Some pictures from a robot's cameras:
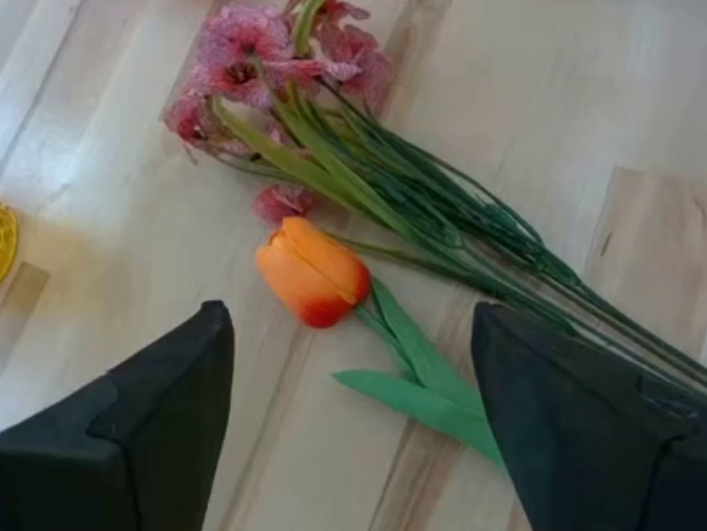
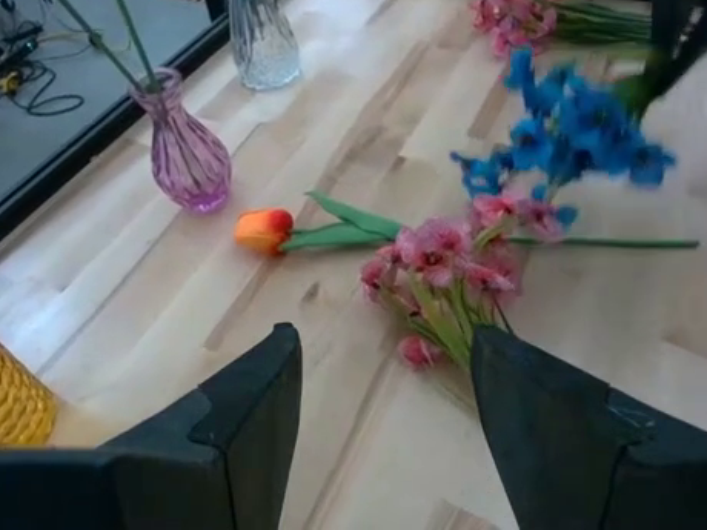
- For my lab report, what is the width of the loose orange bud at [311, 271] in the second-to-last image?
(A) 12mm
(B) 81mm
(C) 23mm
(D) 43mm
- (D) 43mm
